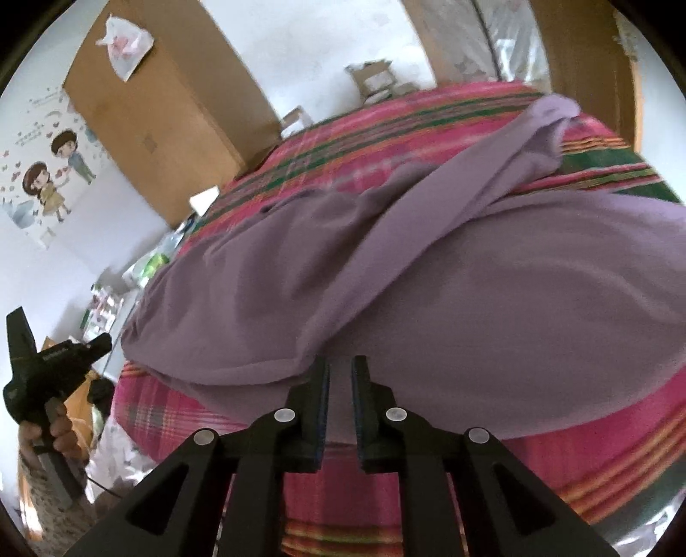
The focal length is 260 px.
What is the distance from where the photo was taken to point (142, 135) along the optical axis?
2.954ft

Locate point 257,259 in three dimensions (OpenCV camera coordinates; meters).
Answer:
(-0.070, -0.028, 0.211)

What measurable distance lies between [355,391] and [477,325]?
8.1 cm

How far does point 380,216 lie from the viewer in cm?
19.3

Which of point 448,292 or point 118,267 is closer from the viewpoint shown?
point 448,292

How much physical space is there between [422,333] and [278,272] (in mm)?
119

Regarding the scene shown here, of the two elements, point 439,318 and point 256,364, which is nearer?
point 439,318

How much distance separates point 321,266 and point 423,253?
0.240 ft

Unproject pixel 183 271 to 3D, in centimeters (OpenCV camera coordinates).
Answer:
(-19.7, -2.9, 28.7)

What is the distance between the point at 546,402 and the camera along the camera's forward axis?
0.298 feet

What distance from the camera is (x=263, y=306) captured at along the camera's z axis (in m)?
0.20

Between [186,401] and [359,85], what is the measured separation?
4.734 ft

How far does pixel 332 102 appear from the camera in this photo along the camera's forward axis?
1.23m

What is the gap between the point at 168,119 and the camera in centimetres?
84.9

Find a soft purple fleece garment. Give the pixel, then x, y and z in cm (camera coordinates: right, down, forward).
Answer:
(493,300), at (8.7, 0.4, 13.5)

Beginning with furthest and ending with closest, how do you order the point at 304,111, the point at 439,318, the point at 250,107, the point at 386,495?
the point at 304,111 → the point at 250,107 → the point at 439,318 → the point at 386,495

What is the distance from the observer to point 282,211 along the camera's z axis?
0.23 meters

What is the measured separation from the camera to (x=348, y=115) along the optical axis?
1.736ft
